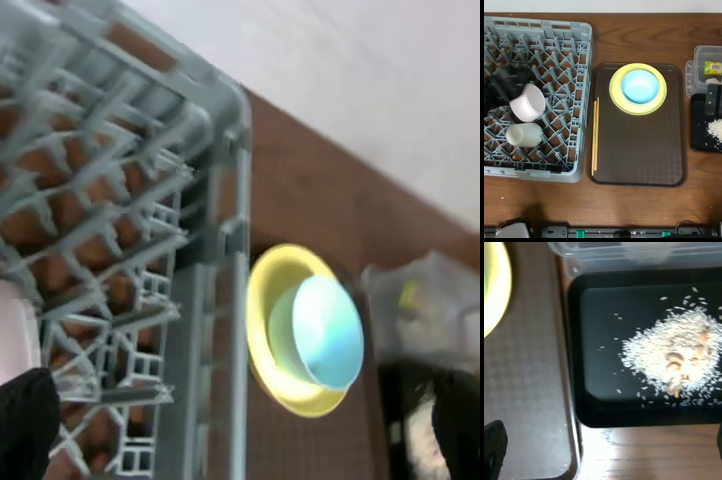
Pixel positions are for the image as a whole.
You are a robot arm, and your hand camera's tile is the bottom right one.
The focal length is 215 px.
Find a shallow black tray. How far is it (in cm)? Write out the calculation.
Pixel: (580, 341)
Opposite edges: (683, 270), (689, 424)
Apparent span = sqrt((689 - 683)^2 + (424 - 270)^2) = 154 px
Physical span: about 19.9 cm
Distance from the camera = focal length * physical span / apparent span = 215 * 19.9 / 154 = 27.8 cm
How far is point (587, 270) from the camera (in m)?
0.274
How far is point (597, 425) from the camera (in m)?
0.279
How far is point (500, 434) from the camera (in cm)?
9.3
